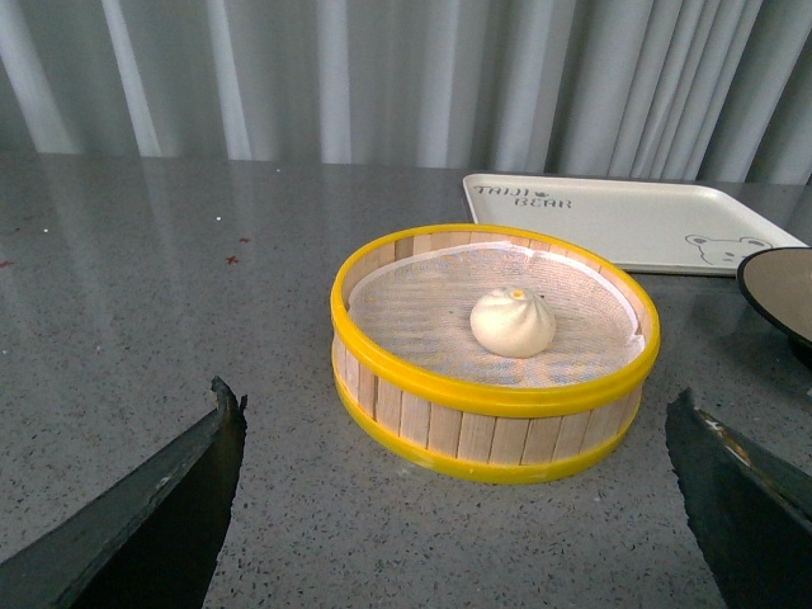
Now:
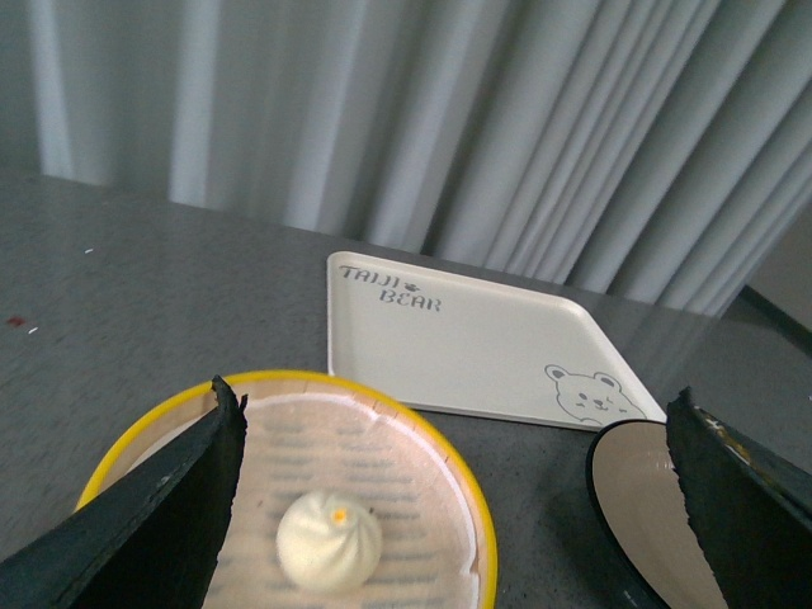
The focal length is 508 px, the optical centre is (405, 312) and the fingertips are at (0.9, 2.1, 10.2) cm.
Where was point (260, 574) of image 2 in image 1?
[463, 346]
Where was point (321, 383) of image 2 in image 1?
[482, 233]
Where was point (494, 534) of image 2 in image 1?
[651, 303]
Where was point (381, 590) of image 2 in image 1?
[560, 356]
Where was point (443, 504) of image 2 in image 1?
[602, 305]
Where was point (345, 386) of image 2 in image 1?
[502, 232]
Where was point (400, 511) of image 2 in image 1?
[565, 314]
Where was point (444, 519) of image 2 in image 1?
[605, 315]
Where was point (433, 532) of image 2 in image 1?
[597, 324]
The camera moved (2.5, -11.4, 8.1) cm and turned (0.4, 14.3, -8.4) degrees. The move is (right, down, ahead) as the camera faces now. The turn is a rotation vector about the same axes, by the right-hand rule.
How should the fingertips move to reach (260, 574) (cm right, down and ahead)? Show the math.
Same point in image 1: (463, 346)
Lens distortion: small
Without the rotation = (463, 346) rotated by (-0.4, -14.3, 8.4) degrees = (330, 349)
Disparity in y = 349 - 574 = -225 px
Pixels from centre = 349 - 312 = 37 px
Depth = (focal length × move down - pixels from centre × move ahead) / disparity = (508 × (-11.4) - 37 × 8.1) / (-225) = (-5791.2 - 299.7) / (-225) = -6090.9 / (-225) = 27.1 cm
Right of the camera = (x - centre x) × depth / focal length = (260 - 405) × 27.1 / 508 = -7.7 cm
Down from the camera = (y - centre y) × depth / focal length = (574 - 312) × 27.1 / 508 = 14.0 cm
Offset = (right, down, depth) - fingertips = (-7.7, 14.0, 27.1) - (0.9, 2.1, 10.2) = (-8.6, 11.9, 16.9) cm
Between the fingers? no
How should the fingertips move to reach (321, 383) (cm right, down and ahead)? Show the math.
Same point in image 1: (482, 233)
Lens distortion: small
Without the rotation = (482, 233) rotated by (-0.4, -14.3, 8.4) degrees = (365, 240)
Disparity in y = 240 - 383 = -143 px
Pixels from centre = 240 - 312 = -72 px
Depth = (focal length × move down - pixels from centre × move ahead) / disparity = (508 × (-11.4) - (-72) × 8.1) / (-143) = (-5791.2 - (-583.2)) / (-143) = -5208 / (-143) = 36.4 cm
Right of the camera = (x - centre x) × depth / focal length = (321 - 405) × 36.4 / 508 = -6.0 cm
Down from the camera = (y - centre y) × depth / focal length = (383 - 312) × 36.4 / 508 = 5.1 cm
Offset = (right, down, depth) - fingertips = (-6.0, 5.1, 36.4) - (0.9, 2.1, 10.2) = (-6.9, 3.0, 26.2) cm
Between the fingers? no
